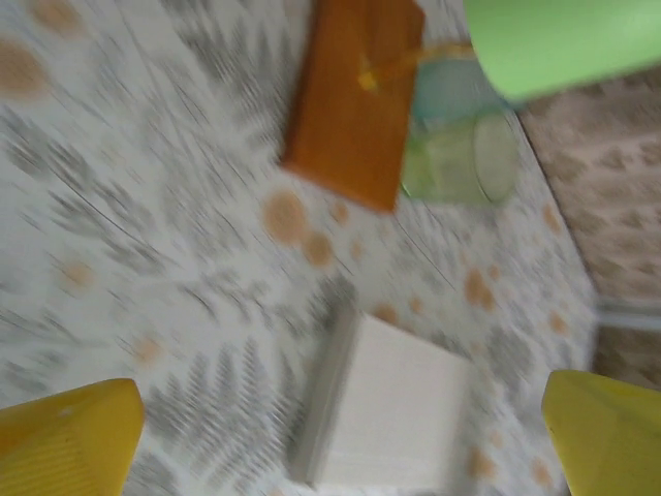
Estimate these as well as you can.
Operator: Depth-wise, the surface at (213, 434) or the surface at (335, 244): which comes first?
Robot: The surface at (213, 434).
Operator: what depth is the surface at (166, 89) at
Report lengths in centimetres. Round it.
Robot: 24 cm.
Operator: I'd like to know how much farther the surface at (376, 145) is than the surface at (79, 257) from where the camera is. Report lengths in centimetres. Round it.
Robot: 13 cm.
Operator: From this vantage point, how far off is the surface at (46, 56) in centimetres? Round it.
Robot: 20 cm.
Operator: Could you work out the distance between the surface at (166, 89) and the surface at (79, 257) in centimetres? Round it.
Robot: 11 cm.
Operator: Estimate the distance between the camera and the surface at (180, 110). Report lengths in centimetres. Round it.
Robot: 25 cm.
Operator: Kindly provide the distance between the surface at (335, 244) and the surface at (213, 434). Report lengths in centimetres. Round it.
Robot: 17 cm.
